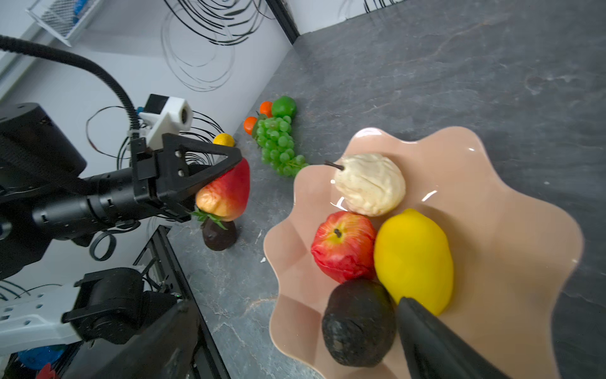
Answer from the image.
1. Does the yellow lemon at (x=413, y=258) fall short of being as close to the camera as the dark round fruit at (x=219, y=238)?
no
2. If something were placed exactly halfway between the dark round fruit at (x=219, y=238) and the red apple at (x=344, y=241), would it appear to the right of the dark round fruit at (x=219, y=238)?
yes
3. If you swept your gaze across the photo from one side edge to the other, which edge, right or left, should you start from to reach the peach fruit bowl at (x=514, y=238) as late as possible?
left
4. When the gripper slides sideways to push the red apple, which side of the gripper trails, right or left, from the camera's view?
left
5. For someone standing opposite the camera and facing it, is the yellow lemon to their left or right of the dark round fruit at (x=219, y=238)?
left
